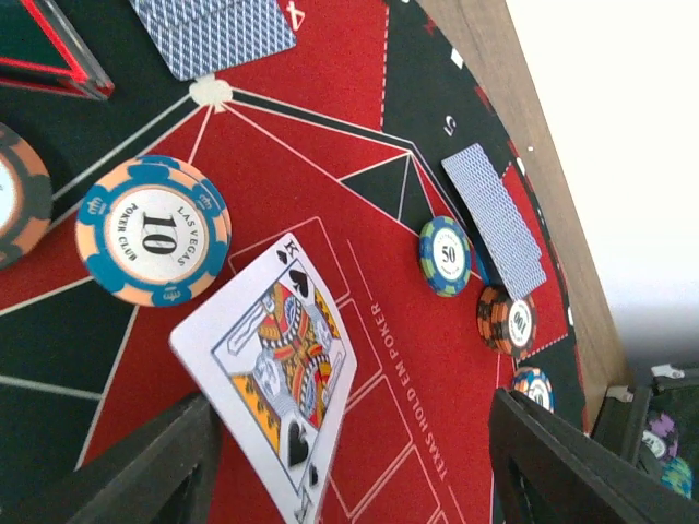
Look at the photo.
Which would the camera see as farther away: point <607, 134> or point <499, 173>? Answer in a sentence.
That's point <607, 134>.
